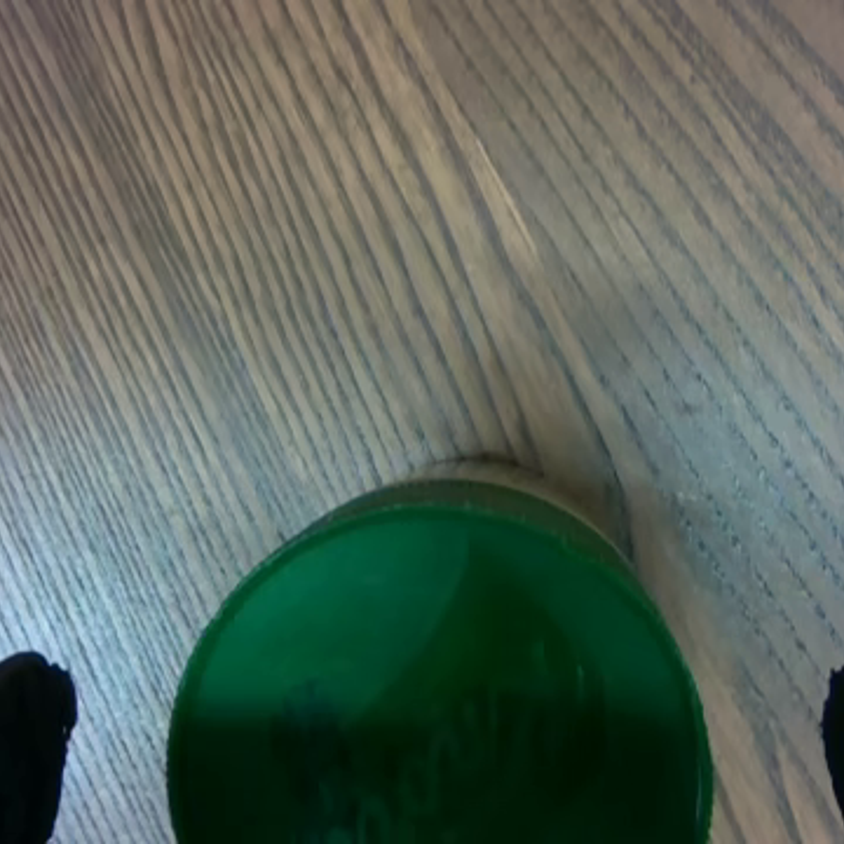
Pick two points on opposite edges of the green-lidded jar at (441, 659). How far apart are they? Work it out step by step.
Physical size ≈ 5.8 cm
Edges: (188, 659), (683, 659)
Size in the image = 683 - 188 = 495 px
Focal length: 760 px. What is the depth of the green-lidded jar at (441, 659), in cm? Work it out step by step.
Depth = focal length * physical size / size in the image = 760 * 5.8 / 495 = 8.9 cm
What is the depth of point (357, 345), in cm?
17.6
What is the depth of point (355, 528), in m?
0.09
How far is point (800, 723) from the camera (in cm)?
16.8
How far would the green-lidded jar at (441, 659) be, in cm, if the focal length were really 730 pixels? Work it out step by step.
Depth = focal length * physical size / size in the image = 730 * 5.8 / 495 = 8.6 cm
